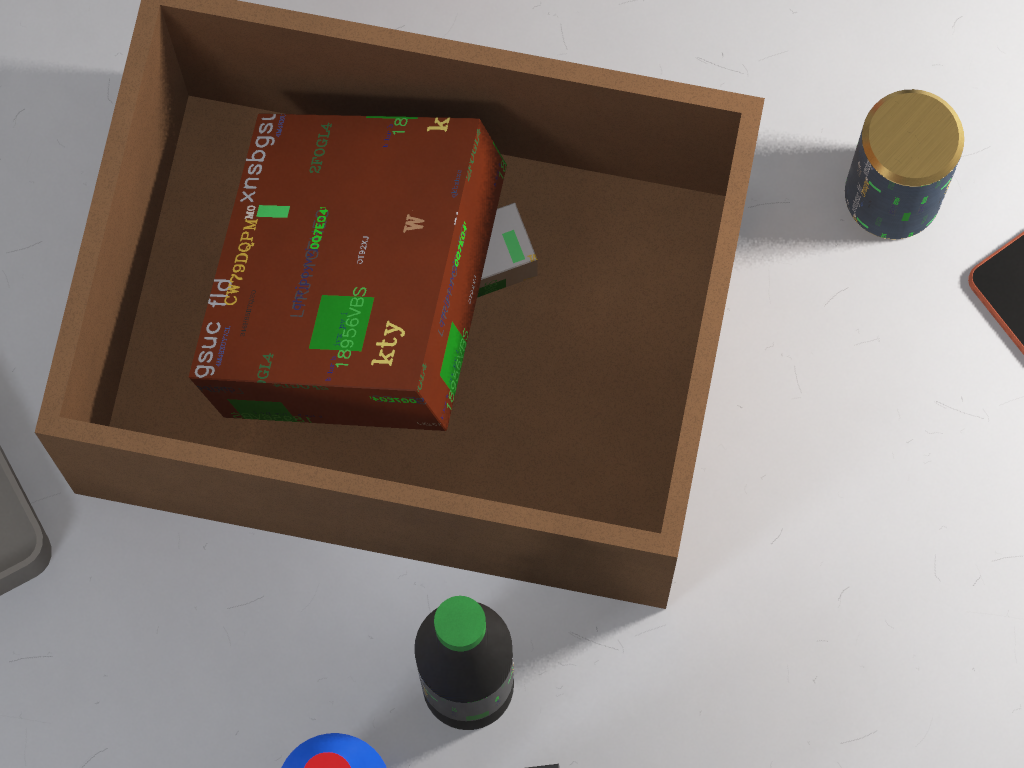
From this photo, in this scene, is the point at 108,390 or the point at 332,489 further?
the point at 108,390

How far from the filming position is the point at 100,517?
2045mm

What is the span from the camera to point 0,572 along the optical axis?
6.671ft

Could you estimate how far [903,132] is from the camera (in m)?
1.981

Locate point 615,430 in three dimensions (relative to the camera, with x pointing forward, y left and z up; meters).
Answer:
(2.055, -0.069, -0.031)

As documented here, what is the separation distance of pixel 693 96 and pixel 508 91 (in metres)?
0.125

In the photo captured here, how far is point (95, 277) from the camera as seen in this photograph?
191.7cm

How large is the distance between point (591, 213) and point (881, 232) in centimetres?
19.6

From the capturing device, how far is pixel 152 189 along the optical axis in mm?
2050

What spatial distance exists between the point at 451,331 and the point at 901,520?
331 millimetres

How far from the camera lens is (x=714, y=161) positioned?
6.667 feet

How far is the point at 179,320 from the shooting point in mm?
2076

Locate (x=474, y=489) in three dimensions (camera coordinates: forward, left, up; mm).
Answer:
(2045, 25, -70)

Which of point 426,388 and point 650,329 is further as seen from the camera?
point 650,329

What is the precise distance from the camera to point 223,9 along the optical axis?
1.955m

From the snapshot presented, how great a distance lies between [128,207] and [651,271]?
1.174ft

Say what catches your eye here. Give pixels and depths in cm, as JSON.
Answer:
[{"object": "can", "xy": [903, 163], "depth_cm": 197.6}, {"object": "bottle", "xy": [465, 663], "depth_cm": 184.0}]

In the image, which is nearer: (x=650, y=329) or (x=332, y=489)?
(x=332, y=489)
